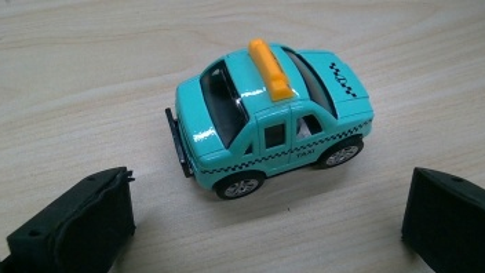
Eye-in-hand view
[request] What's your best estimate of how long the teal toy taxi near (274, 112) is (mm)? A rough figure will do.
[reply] 65 millimetres.
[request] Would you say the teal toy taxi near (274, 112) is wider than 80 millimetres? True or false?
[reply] False.
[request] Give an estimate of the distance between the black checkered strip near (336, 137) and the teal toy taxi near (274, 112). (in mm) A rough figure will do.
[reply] 26 millimetres.
